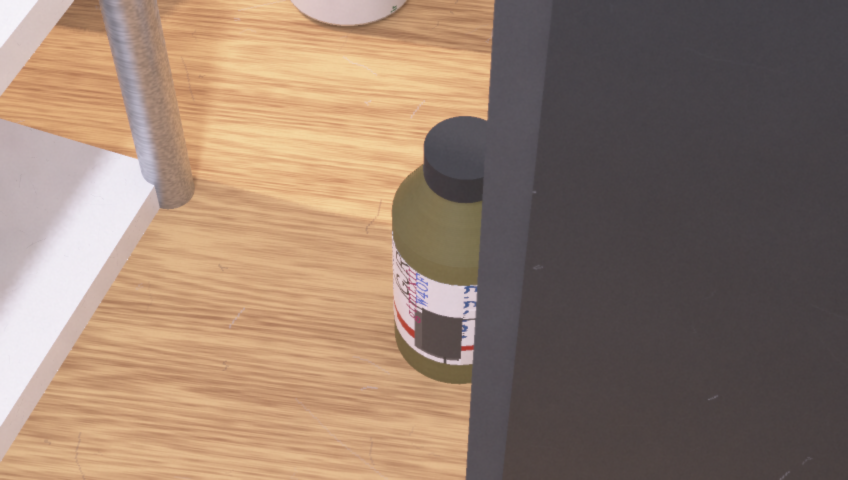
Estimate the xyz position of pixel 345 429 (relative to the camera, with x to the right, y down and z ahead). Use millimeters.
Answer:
(-31, 76, 545)

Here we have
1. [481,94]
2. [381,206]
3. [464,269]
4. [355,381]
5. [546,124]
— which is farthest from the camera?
[481,94]

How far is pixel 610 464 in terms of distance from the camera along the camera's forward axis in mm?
320

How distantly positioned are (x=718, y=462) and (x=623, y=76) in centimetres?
12.6

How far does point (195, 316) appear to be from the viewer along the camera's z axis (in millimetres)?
578

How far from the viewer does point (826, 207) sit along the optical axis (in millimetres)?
238

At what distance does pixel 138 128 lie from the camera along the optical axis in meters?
0.572

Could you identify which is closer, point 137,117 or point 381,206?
point 137,117

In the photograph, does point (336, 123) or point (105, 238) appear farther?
point (336, 123)

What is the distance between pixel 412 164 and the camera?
0.630 metres

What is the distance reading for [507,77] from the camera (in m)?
0.224

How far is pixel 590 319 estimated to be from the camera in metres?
0.275

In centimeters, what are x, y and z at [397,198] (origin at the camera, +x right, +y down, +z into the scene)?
(-1.0, -1.6, 50.9)

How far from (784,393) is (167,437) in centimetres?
31.5

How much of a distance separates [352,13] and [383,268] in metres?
0.149

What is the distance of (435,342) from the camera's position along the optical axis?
53.6 cm

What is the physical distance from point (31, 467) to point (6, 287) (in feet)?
0.260

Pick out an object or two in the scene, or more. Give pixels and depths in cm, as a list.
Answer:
- bottle (440, 251): 49.3 cm
